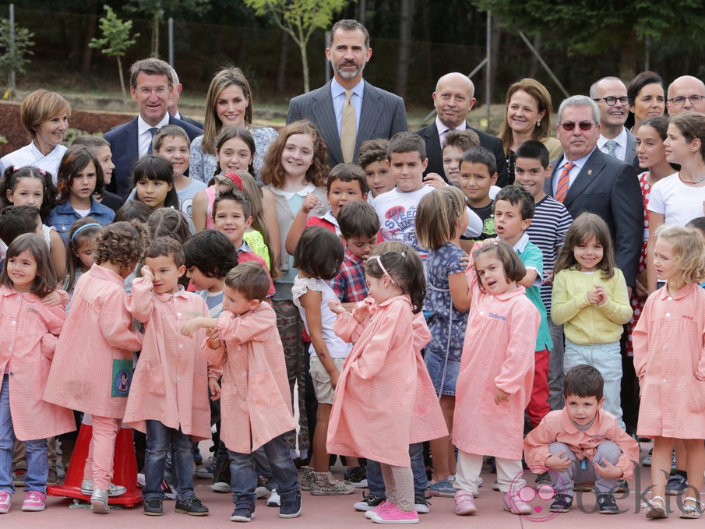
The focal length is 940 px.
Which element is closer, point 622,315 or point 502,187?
point 622,315

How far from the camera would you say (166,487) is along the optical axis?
220 inches

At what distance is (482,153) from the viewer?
20.6ft

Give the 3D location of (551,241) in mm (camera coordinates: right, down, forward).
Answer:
(1317, -155, 6226)

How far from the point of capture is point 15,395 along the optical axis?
17.5 feet

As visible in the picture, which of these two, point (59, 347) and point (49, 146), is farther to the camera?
point (49, 146)

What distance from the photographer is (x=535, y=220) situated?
6241 mm

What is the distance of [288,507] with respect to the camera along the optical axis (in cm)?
518

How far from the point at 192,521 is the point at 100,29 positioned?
23.4m

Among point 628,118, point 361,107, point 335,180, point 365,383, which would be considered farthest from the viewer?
point 628,118

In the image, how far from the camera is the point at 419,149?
624cm

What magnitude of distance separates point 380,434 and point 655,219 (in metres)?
2.65

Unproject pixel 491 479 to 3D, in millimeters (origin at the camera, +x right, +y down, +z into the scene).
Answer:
(911, 1404, 6128)

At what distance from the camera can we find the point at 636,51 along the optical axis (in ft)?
75.7

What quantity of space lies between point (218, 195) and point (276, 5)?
21.0 m

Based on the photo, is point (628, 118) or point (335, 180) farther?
point (628, 118)

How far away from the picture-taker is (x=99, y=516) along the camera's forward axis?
5180 millimetres

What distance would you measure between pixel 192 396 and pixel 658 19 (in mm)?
17061

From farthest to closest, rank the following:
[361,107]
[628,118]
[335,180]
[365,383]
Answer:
[628,118] → [361,107] → [335,180] → [365,383]

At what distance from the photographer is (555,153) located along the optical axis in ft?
24.0

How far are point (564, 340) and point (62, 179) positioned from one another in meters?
3.57

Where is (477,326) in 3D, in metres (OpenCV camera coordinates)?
(0.73, 0.36, 5.45)

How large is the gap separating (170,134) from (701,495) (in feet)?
14.0
